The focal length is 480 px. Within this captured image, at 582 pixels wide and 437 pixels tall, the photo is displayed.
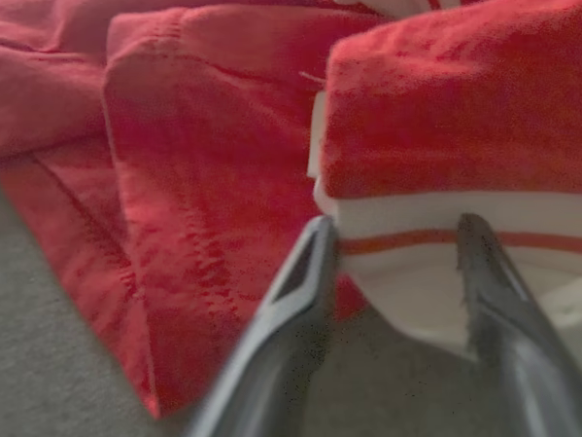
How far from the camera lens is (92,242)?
0.129 metres

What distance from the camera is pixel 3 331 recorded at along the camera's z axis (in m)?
0.124

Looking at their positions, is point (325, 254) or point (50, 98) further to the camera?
point (50, 98)

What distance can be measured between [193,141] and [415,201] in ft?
0.192

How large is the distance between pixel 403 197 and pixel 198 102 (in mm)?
60

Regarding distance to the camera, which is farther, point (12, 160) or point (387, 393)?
point (12, 160)

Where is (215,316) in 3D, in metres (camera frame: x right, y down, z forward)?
(-0.015, 0.020, 0.105)

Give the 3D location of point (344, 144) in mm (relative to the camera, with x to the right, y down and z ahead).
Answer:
(11, -15, 96)

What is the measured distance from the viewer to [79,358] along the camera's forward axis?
0.119m

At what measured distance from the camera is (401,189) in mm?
96

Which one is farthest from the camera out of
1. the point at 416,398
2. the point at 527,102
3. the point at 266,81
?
the point at 266,81

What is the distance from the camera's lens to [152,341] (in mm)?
105

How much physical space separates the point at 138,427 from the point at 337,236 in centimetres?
5.9

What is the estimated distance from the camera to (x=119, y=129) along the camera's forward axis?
126 millimetres

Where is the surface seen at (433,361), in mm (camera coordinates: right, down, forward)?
(34, 35, 112)

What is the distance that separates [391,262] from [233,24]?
0.259 ft

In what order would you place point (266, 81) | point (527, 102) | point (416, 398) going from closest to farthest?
1. point (527, 102)
2. point (416, 398)
3. point (266, 81)

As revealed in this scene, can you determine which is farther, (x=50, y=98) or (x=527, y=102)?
(x=50, y=98)

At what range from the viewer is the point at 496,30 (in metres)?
0.089

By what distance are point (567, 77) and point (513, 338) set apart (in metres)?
0.055

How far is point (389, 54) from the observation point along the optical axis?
9.7cm

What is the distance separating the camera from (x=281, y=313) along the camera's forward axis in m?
0.083

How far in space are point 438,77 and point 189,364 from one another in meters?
0.078
